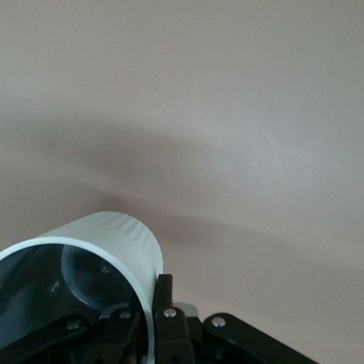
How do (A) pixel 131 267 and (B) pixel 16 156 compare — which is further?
(B) pixel 16 156

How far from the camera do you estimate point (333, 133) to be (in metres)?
0.281

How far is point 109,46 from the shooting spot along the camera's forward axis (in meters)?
0.276

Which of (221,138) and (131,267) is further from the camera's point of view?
(221,138)

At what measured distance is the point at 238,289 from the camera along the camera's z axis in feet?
1.003

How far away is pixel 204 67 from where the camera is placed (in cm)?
27.7

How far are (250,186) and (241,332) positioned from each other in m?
0.200

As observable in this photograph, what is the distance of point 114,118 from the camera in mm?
286

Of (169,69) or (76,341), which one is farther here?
(169,69)

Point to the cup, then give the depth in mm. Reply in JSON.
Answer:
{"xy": [81, 257], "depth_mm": 203}

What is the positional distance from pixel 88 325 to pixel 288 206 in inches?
9.15

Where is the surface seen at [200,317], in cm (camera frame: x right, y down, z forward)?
(2.0, 14.5, 31.2)

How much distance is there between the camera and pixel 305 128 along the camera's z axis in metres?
0.282

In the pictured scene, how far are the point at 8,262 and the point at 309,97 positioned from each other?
27.3cm

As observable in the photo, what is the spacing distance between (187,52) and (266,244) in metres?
0.203

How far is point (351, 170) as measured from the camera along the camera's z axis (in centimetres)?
28.6

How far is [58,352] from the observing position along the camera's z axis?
98 millimetres

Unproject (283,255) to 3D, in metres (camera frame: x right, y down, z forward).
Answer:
(0.103, 0.074, 0.299)
